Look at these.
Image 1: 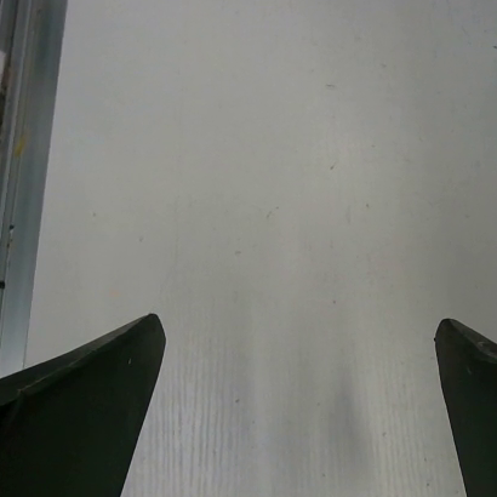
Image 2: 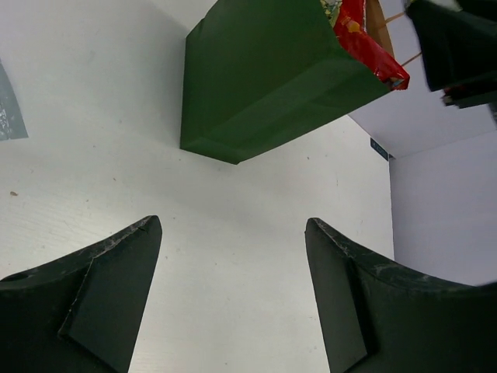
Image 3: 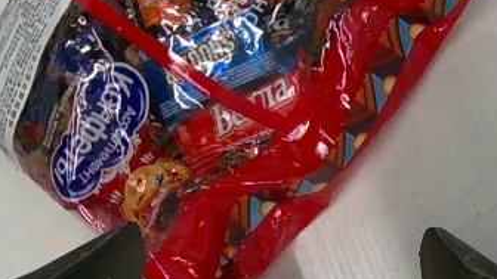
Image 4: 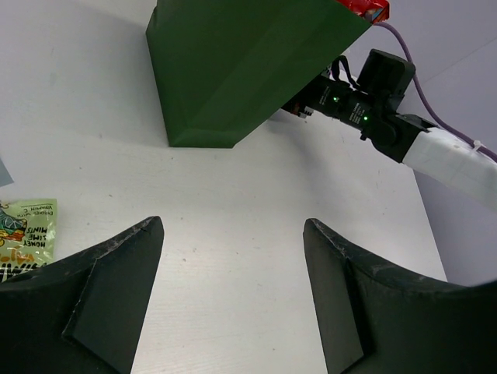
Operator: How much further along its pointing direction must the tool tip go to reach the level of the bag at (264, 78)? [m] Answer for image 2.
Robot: About 0.227 m.
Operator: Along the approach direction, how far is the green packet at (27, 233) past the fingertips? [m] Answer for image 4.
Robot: About 0.073 m.
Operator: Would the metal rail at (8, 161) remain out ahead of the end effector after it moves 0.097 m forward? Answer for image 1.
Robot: Yes.
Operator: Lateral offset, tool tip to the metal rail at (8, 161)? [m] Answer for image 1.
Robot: Left: 0.222 m.
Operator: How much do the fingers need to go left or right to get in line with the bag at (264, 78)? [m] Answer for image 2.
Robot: Right: 0.028 m.
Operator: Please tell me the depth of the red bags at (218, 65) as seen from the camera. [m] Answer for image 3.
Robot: About 0.250 m.
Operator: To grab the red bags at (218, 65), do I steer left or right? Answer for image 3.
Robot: Left.
